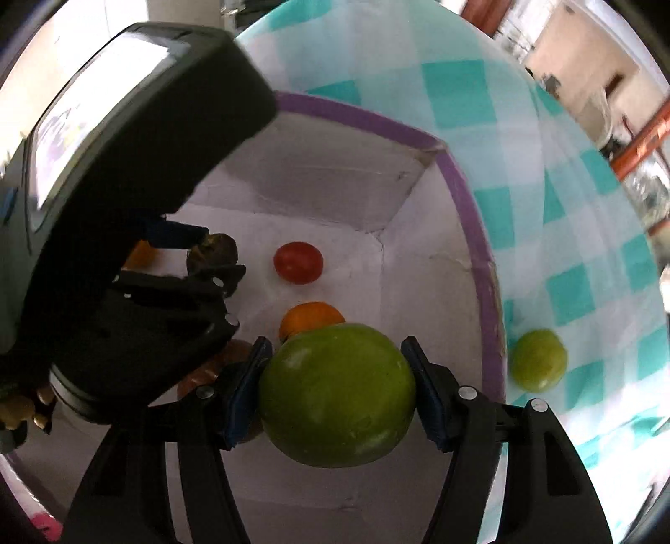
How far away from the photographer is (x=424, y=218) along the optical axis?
0.506 feet

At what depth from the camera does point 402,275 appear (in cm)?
18.2

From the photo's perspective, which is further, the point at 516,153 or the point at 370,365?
the point at 516,153

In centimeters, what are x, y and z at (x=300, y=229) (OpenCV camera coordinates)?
(-3.1, -4.2, 21.7)

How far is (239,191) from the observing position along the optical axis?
0.641 feet

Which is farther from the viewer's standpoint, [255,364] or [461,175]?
[461,175]

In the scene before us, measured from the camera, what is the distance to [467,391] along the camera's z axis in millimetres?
74

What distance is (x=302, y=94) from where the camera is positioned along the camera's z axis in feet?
0.40

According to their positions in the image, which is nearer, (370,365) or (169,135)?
(169,135)

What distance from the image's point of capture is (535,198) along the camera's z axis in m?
0.18

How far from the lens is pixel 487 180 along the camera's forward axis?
0.18 m

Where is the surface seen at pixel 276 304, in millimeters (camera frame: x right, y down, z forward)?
(-46, 20, 191)

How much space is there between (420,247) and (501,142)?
5.01 inches

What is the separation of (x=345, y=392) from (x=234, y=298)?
0.456ft

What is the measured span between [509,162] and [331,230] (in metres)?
0.17

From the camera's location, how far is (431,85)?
143mm

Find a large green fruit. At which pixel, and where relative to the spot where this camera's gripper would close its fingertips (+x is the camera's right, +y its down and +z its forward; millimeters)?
(337, 395), offset (-1, 0, -55)

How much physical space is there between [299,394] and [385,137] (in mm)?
142
